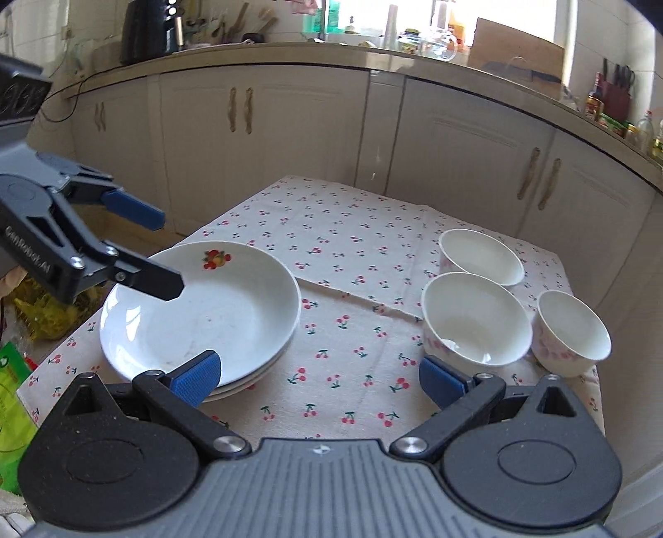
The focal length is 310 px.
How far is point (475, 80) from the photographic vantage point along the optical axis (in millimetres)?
482

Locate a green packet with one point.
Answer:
(8, 397)

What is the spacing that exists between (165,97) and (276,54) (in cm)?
48.5

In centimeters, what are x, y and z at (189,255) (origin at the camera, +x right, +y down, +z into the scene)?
(-13.7, -3.0, 30.4)

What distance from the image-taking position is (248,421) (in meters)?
0.209

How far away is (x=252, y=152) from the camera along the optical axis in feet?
2.798

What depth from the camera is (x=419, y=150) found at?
0.675 meters

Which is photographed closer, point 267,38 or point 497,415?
point 497,415

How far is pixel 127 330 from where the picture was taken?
0.243 metres

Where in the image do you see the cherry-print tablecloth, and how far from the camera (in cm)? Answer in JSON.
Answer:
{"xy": [343, 231], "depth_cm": 43.4}

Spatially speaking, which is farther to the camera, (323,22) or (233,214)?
(323,22)

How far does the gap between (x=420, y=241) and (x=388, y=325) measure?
184mm

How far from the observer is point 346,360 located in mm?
261

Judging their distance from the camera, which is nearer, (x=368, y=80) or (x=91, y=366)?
(x=91, y=366)

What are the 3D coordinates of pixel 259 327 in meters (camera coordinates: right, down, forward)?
(-0.055, 0.039, 0.270)

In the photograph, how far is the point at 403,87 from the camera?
1.956 feet

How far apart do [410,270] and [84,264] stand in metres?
0.341

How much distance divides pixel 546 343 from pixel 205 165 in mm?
1041

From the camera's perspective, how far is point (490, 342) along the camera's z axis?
265 mm
